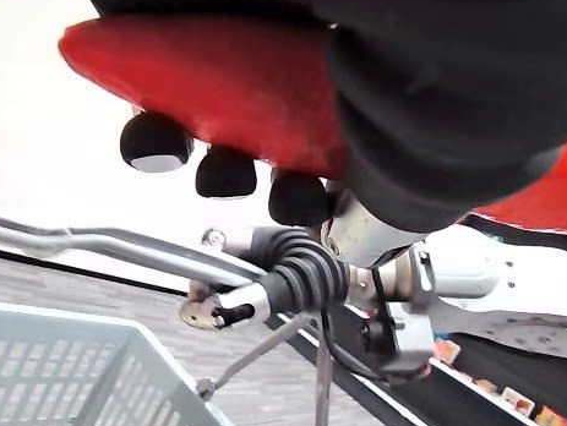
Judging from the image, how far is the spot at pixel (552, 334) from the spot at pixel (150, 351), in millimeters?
Approx. 295 millimeters.
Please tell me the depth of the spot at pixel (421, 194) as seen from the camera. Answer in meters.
Approx. 0.083 meters.
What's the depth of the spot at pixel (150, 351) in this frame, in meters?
Approx. 0.293 meters.
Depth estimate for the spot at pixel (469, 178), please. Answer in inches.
Approx. 3.1 inches.
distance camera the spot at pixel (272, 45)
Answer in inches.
Approx. 3.9 inches.
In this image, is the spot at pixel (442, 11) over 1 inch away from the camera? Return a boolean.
True
